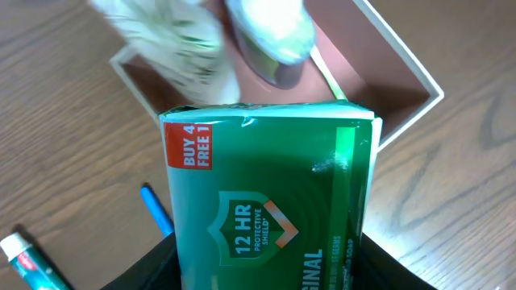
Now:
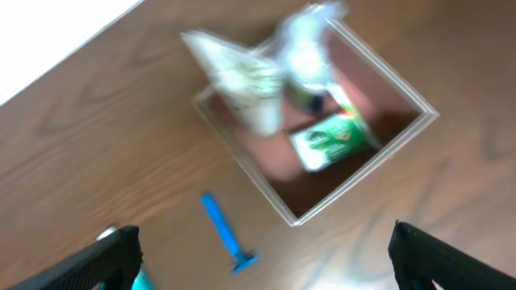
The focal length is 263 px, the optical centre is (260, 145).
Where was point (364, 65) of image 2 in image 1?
[354, 19]
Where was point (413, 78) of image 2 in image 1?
[409, 39]
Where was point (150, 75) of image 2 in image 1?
[55, 19]
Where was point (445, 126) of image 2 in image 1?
[441, 104]
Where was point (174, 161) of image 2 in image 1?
[98, 143]
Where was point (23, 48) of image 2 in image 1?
out of view
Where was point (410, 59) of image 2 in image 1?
[408, 12]
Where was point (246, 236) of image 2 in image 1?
hidden
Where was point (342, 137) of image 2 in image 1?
hidden
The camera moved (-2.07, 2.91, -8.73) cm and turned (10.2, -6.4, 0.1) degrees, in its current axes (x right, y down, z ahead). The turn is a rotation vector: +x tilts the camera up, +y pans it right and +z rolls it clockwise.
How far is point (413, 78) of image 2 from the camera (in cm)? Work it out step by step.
In image 1: (409, 39)
Lens distortion: small
Without the rotation = (409, 39) rotated by (-10.2, 6.4, -0.1) degrees = (441, 85)
Parallax in x = 441 - 413 = 28 px
Pixels from centre = 441 - 260 = 181 px
Depth = (focal length * move right - pixels from centre * move ahead) / parallax = (263 * (-2.07) - 181 * (-8.73)) / 28 = (-544.41 - (-1580.13)) / 28 = 1035.72 / 28 = 37.0 cm
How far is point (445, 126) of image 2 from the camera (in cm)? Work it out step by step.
In image 1: (441, 104)
Lens distortion: small
Without the rotation = (441, 104) rotated by (-10.2, 6.4, -0.1) degrees = (485, 149)
Parallax in x = 485 - 445 = 40 px
Pixels from centre = 485 - 260 = 225 px
Depth = (focal length * move right - pixels from centre * move ahead) / parallax = (263 * (-2.07) - 225 * (-8.73)) / 40 = (-544.41 - (-1964.25)) / 40 = 1419.84 / 40 = 35.5 cm
